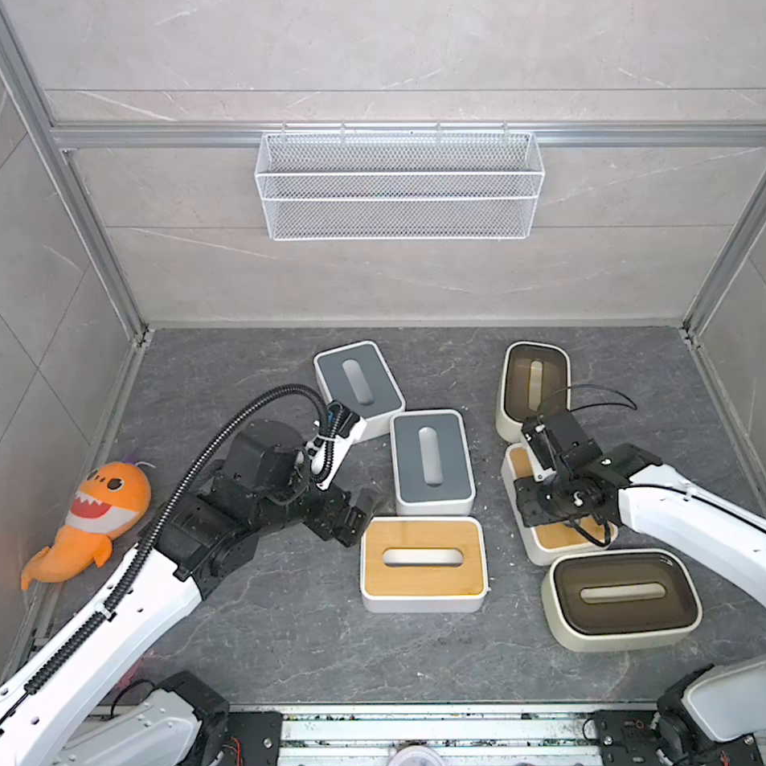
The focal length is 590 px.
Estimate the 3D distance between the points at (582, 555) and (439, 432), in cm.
29.7
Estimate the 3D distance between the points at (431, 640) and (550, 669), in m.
0.169
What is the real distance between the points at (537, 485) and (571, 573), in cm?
14.2
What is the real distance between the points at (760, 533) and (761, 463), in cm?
69.0
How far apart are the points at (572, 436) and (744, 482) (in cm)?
51.8
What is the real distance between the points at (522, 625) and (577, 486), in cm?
32.5
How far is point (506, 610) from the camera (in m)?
0.864
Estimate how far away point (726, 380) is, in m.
1.201
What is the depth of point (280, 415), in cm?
109.0
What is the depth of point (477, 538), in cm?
87.0
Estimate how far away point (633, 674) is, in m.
0.810
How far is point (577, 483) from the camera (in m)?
0.641
